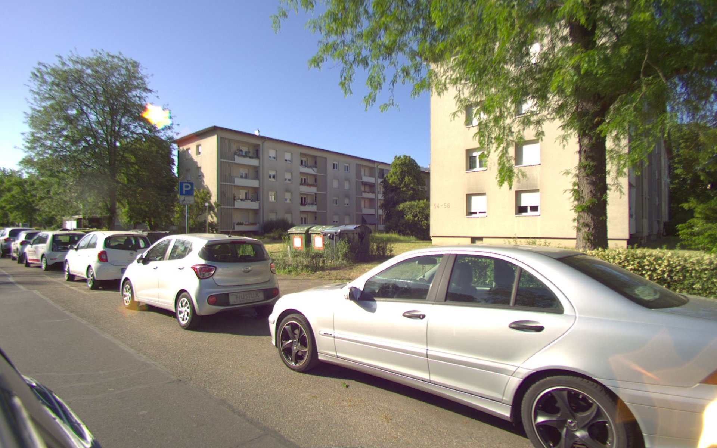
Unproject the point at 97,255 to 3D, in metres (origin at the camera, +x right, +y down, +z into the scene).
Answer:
(-6.67, 0.85, 9.74)

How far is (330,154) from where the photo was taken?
58337 mm

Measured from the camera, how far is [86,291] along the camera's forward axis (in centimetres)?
981

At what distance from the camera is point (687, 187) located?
220 ft

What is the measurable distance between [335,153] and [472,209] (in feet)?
123

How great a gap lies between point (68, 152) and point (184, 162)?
59.3 ft

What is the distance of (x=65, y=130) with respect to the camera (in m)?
33.1

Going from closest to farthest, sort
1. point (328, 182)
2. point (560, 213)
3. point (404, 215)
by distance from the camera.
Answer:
point (560, 213) → point (404, 215) → point (328, 182)

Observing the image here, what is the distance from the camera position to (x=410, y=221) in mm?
40987

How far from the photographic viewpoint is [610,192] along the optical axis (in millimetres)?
9575

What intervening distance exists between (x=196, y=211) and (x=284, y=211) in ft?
45.4

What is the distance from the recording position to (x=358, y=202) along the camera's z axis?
63.6 metres

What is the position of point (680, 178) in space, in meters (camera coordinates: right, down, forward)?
(60.35, -7.94, 68.67)

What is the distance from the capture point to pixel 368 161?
64854mm

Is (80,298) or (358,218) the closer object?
(80,298)

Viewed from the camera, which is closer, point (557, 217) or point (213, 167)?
point (557, 217)

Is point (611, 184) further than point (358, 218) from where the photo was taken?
No

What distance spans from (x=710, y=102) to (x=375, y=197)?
62005 mm

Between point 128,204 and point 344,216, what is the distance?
30909 millimetres

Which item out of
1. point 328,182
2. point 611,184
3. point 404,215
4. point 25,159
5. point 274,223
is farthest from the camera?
point 328,182

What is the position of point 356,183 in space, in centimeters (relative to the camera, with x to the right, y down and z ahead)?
(58, -648, 6322)

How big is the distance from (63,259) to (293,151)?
140 ft

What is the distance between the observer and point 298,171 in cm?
5336
